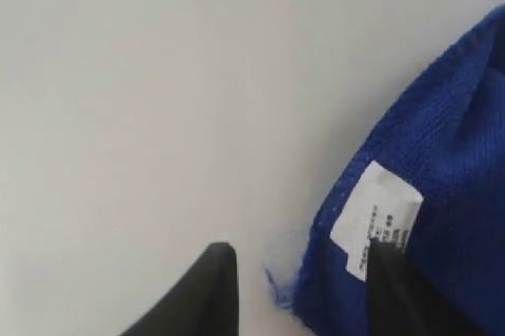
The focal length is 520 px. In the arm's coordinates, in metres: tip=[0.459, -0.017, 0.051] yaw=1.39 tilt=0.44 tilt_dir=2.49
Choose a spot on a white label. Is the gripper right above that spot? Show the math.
White label: pixel (383, 217)
Where the gripper would land: (274, 251)
Offset right in the image ~ 0.028 m
Offset up in the image ~ 0.011 m
Image right, in the arm's axes = (cos(yaw), sin(yaw)) = (cos(1.39), sin(1.39)) = (0.180, 0.984)
Image up, in the arm's axes = (-sin(yaw), cos(yaw)) = (-0.984, 0.180)
Move = offset right * image right + offset up * image up = 0.028 * (0.180, 0.984) + 0.011 * (-0.984, 0.180) = (-0.006, 0.030) m
New position = tip + move = (0.459, -0.017) + (-0.006, 0.030) = (0.453, 0.013) m
Length of the move = sqrt((-0.006)**2 + 0.030**2) = 0.031 m
Lined up (within 0.02 m)? 0.031 >= 0.02, so no
